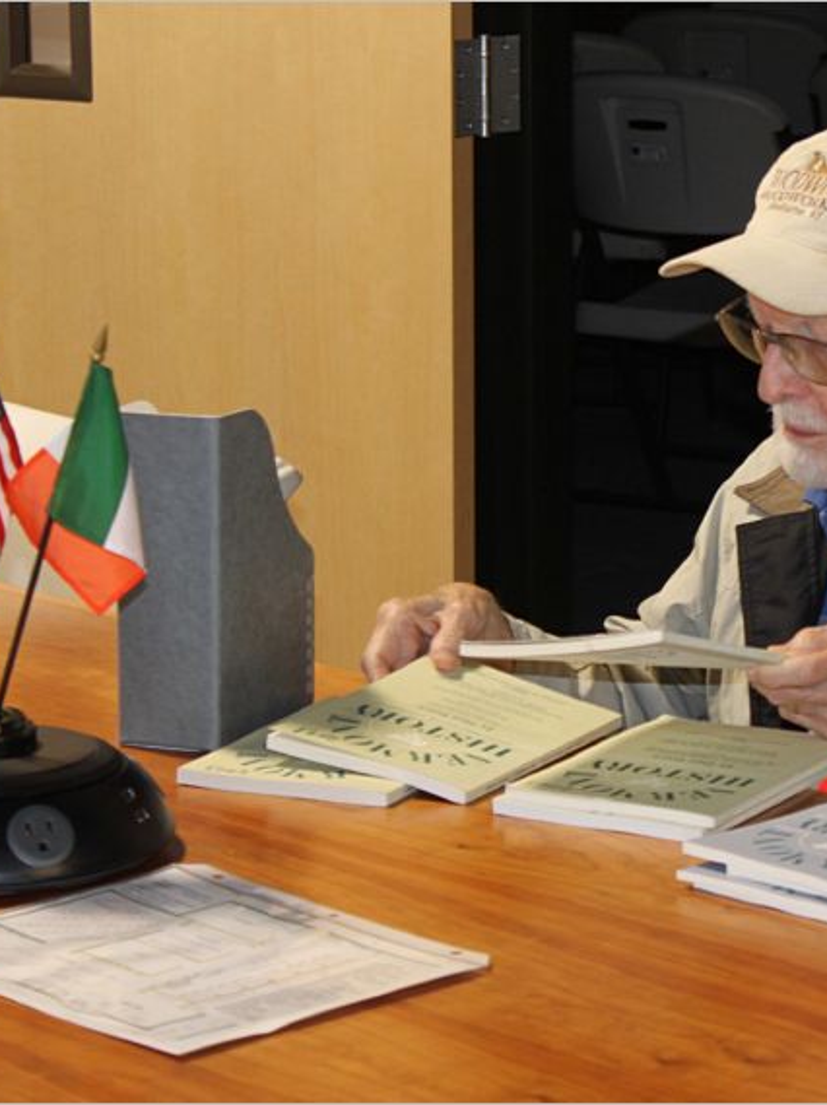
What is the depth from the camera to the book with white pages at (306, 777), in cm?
219.7
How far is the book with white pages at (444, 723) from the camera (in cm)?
228.5
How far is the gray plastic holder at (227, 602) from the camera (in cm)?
227.1
